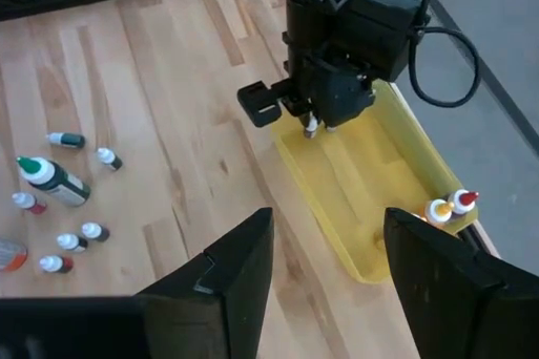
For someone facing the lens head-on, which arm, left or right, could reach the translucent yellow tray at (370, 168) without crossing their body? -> Left
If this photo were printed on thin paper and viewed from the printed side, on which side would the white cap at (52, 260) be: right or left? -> Left
